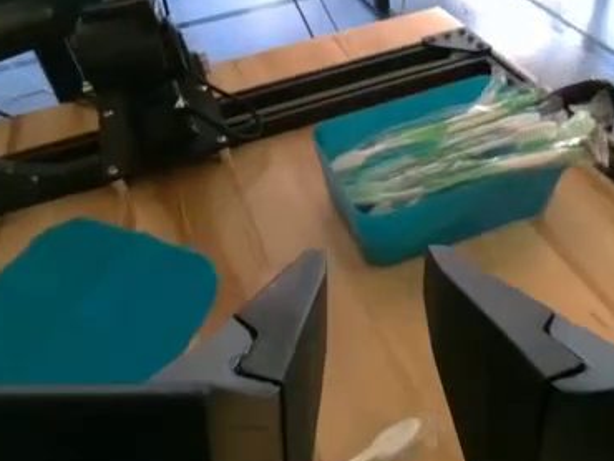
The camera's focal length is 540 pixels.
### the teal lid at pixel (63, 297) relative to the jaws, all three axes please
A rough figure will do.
Move 0.22 metres to the left, 0.19 metres down and 0.27 metres forward.

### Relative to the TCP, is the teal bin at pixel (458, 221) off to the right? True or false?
true

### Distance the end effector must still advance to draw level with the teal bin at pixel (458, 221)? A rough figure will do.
The teal bin at pixel (458, 221): 0.28 metres.

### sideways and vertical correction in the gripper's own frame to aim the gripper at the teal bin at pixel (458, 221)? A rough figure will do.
The in-plane displacement from the gripper axis to the teal bin at pixel (458, 221) amounts to 0.09 metres to the right and 0.13 metres down.

